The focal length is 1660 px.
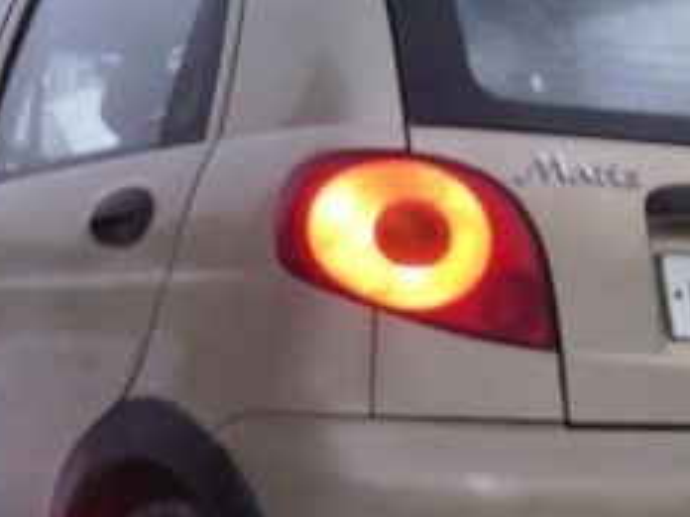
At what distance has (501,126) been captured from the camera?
2366mm

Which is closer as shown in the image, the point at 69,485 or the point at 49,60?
the point at 69,485

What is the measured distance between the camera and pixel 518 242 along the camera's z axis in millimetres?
2291

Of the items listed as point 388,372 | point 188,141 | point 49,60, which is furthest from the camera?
point 49,60

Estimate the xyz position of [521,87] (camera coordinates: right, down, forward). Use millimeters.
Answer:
(255, -246, 2429)

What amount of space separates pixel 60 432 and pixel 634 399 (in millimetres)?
996

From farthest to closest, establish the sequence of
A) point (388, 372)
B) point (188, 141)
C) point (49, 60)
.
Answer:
point (49, 60)
point (188, 141)
point (388, 372)

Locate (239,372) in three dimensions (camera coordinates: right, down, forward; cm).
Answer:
(-15, 16, 232)

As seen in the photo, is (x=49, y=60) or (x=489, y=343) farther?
(x=49, y=60)

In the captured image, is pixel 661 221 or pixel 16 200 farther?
pixel 16 200

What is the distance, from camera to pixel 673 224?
7.86 feet

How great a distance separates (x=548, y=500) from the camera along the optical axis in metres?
2.19

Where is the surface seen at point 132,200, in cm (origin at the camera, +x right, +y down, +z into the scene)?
(-35, -9, 270)

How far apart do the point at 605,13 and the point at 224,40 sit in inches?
23.6

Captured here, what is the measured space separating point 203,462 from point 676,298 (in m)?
0.71

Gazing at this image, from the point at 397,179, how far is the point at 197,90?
21.2 inches

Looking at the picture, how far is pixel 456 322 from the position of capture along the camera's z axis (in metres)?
2.25

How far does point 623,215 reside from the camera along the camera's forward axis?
2.36 metres

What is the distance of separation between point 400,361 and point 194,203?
50 cm

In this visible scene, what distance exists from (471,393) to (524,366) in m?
0.09

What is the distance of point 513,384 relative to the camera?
7.35 feet

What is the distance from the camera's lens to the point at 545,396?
7.38ft

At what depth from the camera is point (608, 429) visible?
2262 millimetres
